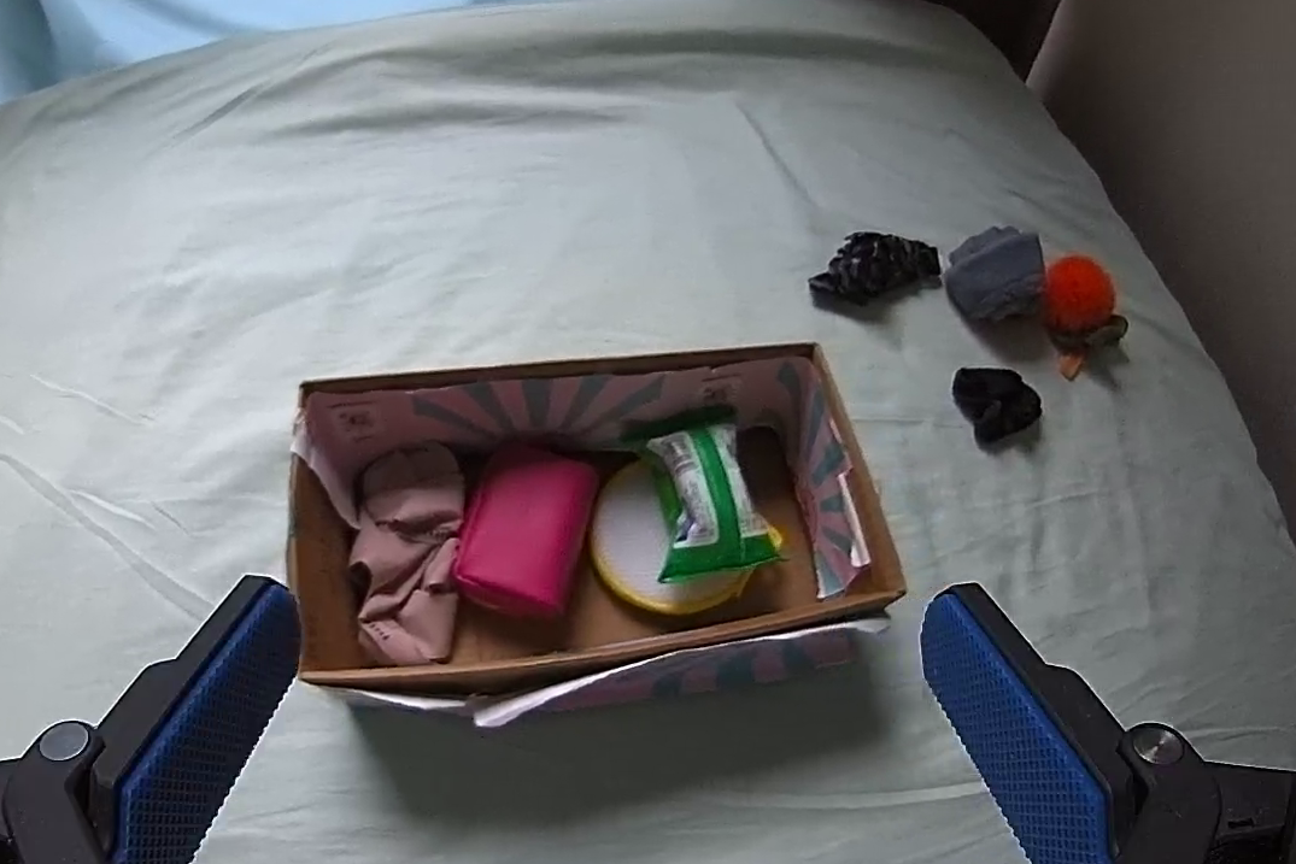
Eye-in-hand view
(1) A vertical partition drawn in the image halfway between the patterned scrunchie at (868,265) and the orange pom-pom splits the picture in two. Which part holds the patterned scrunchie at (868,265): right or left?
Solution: Left
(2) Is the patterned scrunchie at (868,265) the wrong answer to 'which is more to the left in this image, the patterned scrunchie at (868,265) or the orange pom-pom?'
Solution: No
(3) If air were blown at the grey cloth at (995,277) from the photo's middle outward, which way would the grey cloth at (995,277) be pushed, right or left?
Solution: Right
